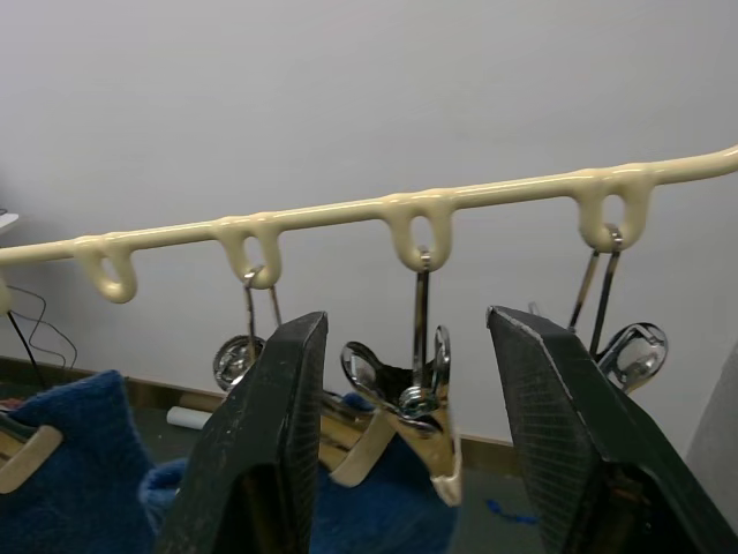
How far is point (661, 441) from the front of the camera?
62 mm

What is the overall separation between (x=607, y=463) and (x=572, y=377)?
0.014m

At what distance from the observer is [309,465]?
0.243 feet

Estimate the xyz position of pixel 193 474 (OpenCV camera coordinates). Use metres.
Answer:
(-0.024, 0.027, 0.060)

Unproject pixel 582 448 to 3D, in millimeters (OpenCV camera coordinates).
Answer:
(30, 25, 63)

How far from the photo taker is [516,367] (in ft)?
0.294

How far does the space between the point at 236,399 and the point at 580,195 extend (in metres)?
0.113

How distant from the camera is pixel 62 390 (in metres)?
0.178

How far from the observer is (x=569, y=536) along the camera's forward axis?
7.0cm

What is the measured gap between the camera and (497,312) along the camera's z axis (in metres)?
0.103

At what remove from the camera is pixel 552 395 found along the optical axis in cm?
7.2

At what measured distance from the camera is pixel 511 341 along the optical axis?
93 millimetres

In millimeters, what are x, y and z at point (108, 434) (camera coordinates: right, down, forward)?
(-108, 67, 185)

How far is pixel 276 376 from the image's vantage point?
2.88 inches

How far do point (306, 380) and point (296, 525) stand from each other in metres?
0.022
